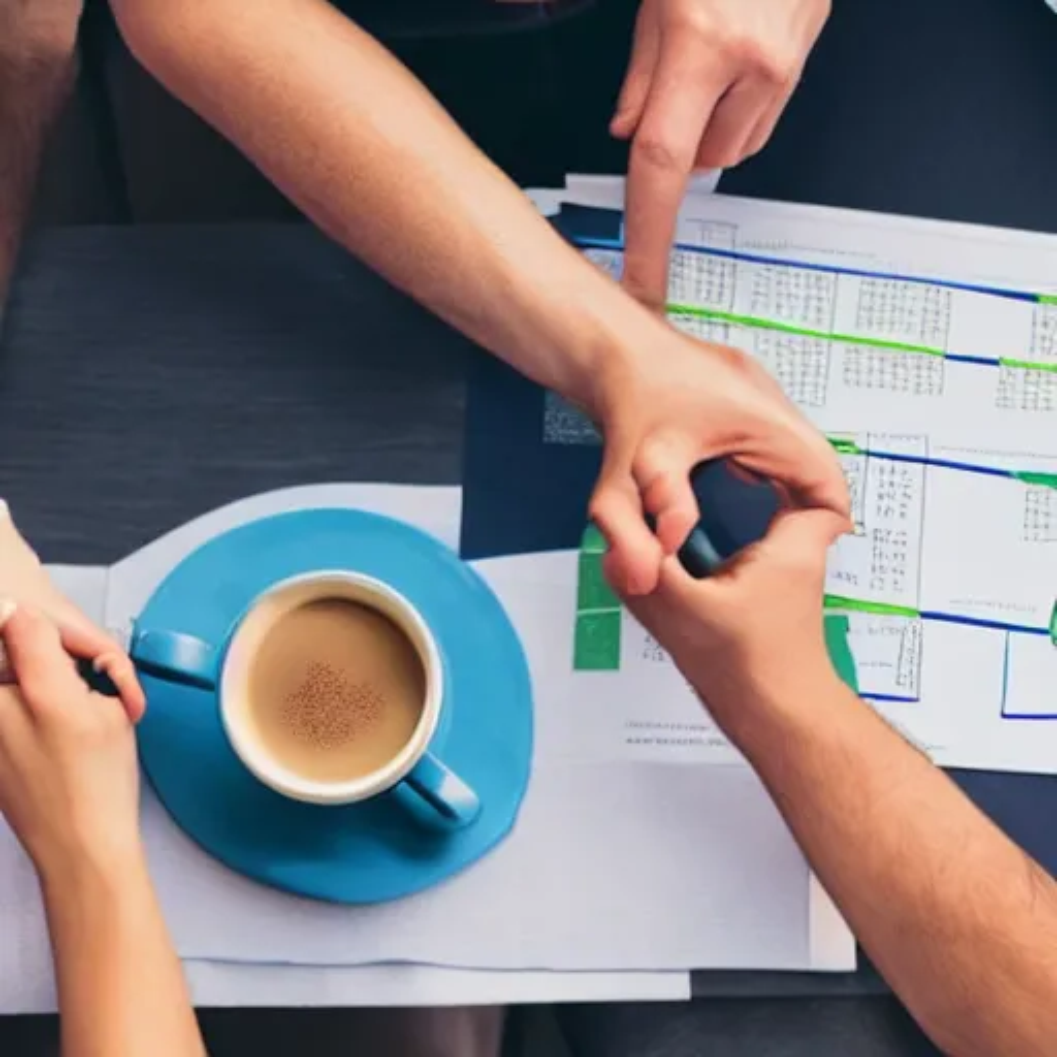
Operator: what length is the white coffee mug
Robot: 13.9 cm.
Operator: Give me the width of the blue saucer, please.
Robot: 15.1 cm.
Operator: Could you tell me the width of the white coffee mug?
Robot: 8.5 cm.
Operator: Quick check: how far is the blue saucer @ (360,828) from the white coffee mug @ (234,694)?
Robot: 7.0 cm.
